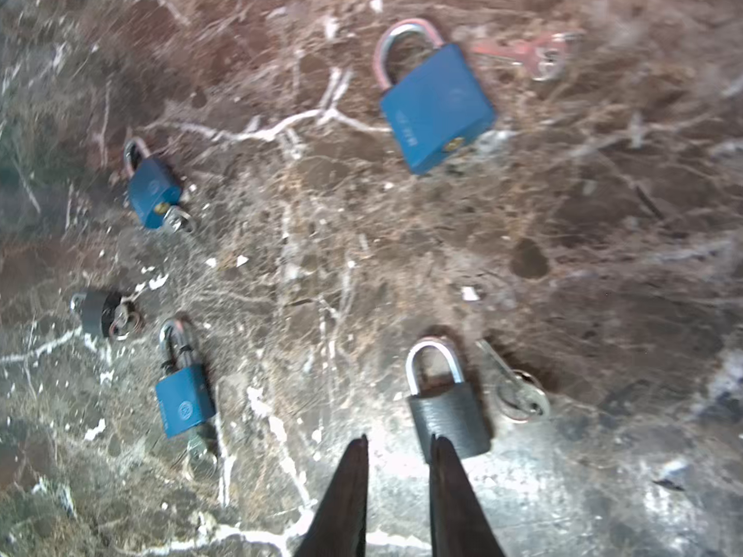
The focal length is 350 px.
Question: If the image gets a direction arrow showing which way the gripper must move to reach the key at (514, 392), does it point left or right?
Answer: Right

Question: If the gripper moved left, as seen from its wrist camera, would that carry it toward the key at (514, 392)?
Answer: No

